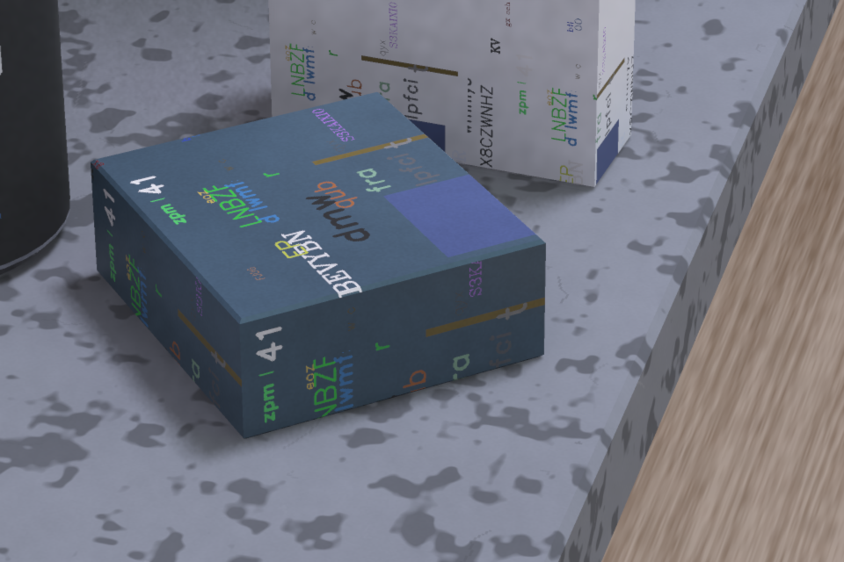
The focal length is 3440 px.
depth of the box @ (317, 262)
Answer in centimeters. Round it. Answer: 71
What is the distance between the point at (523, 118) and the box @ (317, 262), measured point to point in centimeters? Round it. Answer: 10
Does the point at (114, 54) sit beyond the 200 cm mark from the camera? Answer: no
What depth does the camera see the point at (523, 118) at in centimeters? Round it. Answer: 80
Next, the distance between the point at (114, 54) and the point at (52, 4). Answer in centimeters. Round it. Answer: 11
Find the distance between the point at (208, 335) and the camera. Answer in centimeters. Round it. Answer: 71
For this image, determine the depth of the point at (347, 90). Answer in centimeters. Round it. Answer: 81
